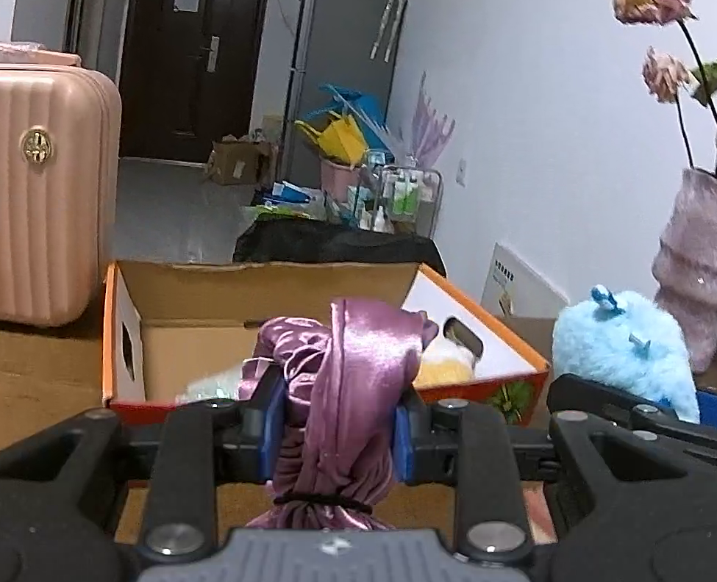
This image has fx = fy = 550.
how far away is the spot at pixel (416, 29) from the camera in this shot
Options: 372cm | 251cm | 170cm
251cm
How far does the spot at pixel (160, 18) lie from the point of view of this shot?
Options: 154cm | 247cm | 96cm | 397cm
397cm
which one closer to camera, the spot at pixel (209, 367) or the spot at pixel (8, 409)?
Options: the spot at pixel (209, 367) | the spot at pixel (8, 409)
the spot at pixel (8, 409)
So how far away from us is the spot at pixel (496, 68) in this picture?
Options: 41cm | 83cm | 168cm
168cm
Find the real distance, not the image one, between the spot at pixel (416, 29) and the spot at pixel (209, 367).
Options: 770cm | 529cm | 364cm | 250cm
250cm
Identify whichever of the spot at pixel (620, 40) and the spot at pixel (646, 496) lies farther from the camera.
Options: the spot at pixel (646, 496) | the spot at pixel (620, 40)
the spot at pixel (620, 40)
Straight-line distance, the spot at pixel (620, 40) to the spot at pixel (646, 496)?
Options: 72cm | 127cm
127cm
